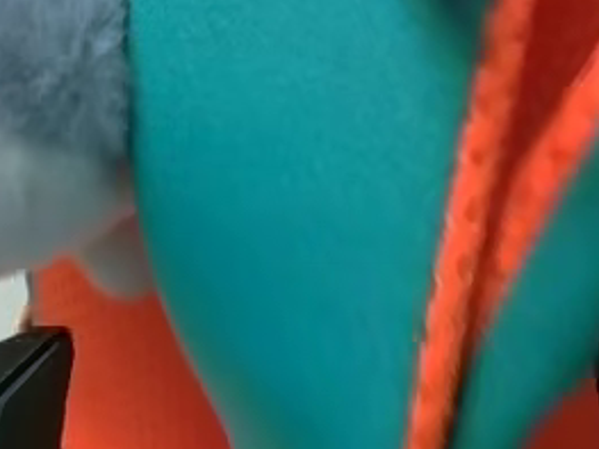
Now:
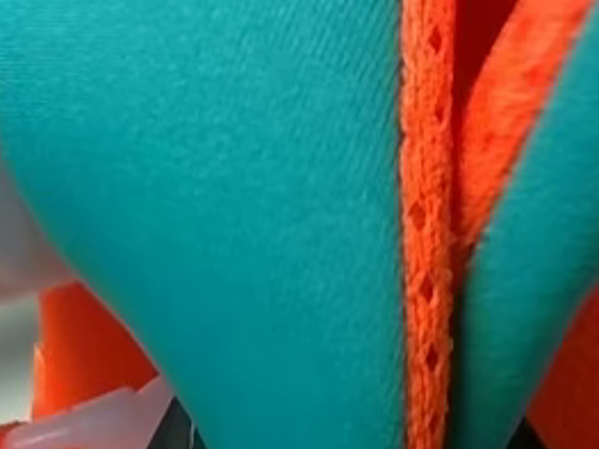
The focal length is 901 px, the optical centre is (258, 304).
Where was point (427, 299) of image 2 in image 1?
moved
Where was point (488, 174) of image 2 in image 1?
moved
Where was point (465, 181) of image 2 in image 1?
moved
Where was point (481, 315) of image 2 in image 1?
moved
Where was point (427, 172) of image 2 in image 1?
moved
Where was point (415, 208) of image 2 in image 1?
moved
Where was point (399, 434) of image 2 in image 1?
moved
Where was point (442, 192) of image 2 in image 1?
moved
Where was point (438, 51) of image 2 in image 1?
moved
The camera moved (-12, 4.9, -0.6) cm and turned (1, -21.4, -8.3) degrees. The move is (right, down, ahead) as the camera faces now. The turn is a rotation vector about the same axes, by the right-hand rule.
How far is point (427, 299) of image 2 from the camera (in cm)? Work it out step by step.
Same point in image 1: it moved, so can't triangulate
Depth ~ 7.7 cm
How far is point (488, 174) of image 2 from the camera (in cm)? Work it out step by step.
Same point in image 1: it moved, so can't triangulate
Depth ~ 7.7 cm
